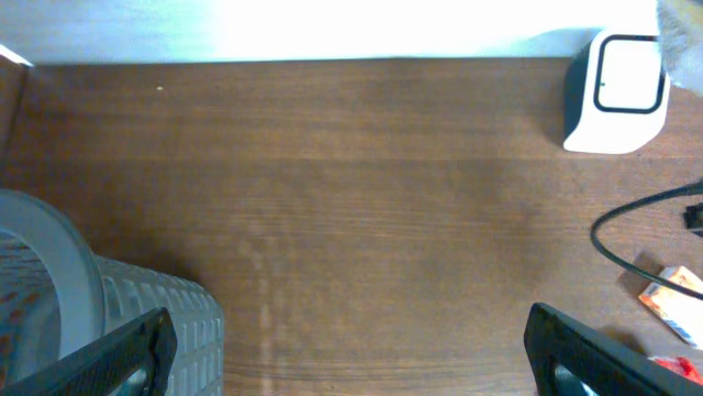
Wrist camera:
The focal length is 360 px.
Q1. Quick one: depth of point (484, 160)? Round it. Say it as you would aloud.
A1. Forty-six centimetres

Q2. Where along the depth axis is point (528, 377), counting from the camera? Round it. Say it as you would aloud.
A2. Forty centimetres

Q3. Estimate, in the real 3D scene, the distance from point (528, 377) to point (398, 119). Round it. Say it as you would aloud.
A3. Thirty-five centimetres

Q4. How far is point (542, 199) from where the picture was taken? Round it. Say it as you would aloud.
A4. Forty-five centimetres

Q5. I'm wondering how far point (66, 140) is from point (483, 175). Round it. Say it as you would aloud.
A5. Fifty-eight centimetres

